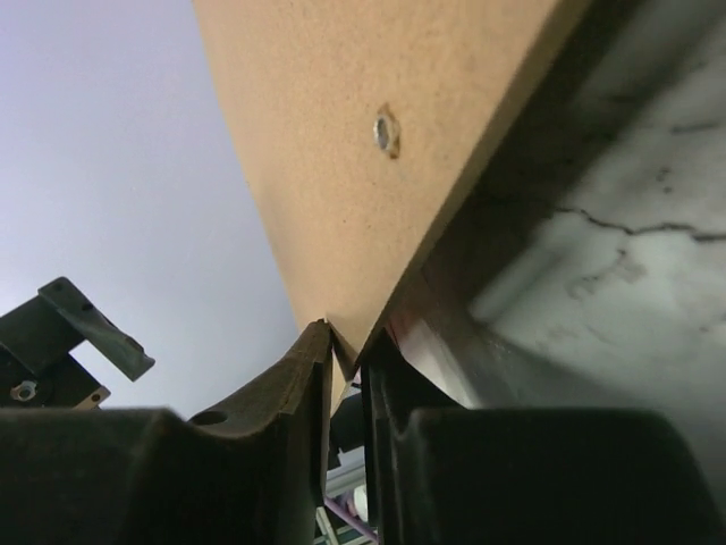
I want to know how far the spot at (28,152) is from the camera. Give it in cm. Format: JSON
Answer: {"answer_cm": 70.5}
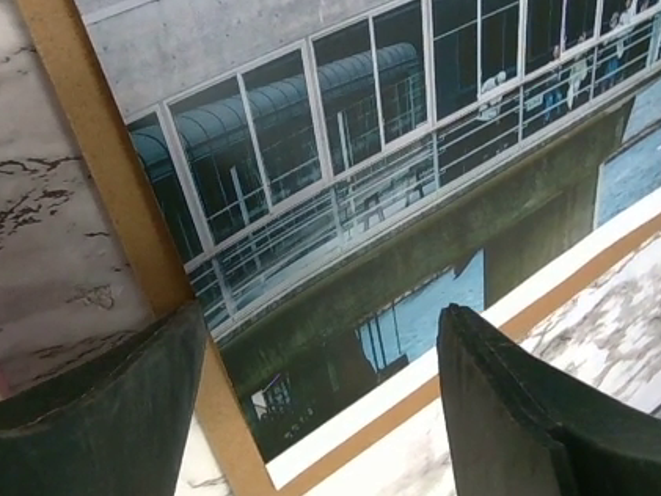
I want to know how far the spot at (658,46) is from the camera. Give it in cm. Format: JSON
Answer: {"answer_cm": 22.4}
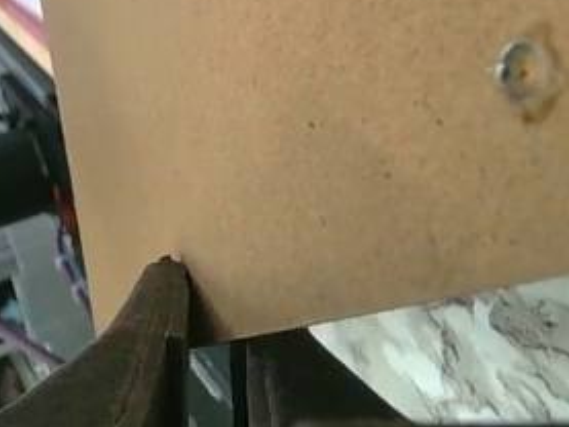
I want to know how far the spot at (17,74) is from the camera. Give it in cm. Format: JSON
Answer: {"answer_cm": 57.3}
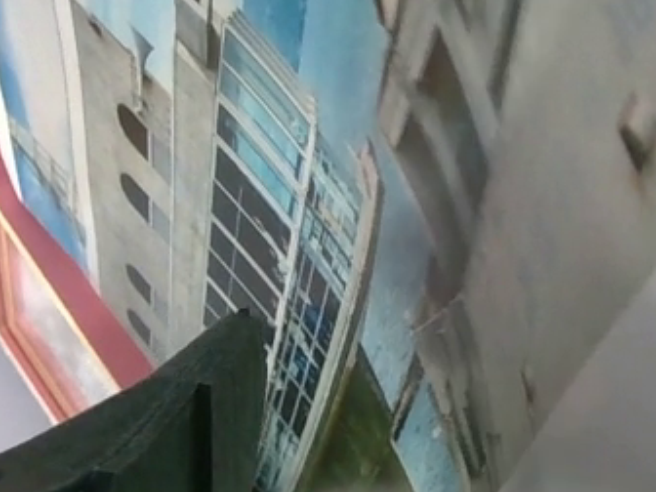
I want to know how far the spot at (243,334) is from the camera. Give it in cm. Format: JSON
Answer: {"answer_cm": 13.0}
